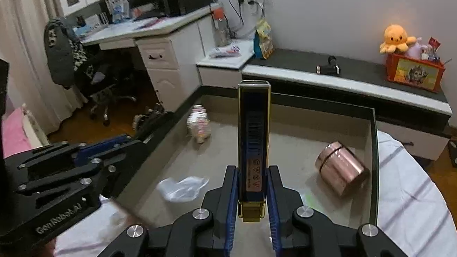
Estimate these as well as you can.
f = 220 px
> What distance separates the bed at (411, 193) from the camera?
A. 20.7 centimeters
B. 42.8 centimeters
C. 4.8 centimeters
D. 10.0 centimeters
A. 20.7 centimeters
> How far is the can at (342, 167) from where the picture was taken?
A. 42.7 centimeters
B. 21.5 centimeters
B. 21.5 centimeters
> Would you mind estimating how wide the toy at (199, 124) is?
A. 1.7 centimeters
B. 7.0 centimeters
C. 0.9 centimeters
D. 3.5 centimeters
D. 3.5 centimeters
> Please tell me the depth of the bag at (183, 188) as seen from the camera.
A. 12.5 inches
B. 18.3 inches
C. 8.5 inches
C. 8.5 inches
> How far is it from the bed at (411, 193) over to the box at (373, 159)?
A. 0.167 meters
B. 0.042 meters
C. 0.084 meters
C. 0.084 meters
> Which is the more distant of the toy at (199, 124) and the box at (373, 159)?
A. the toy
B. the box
A. the toy
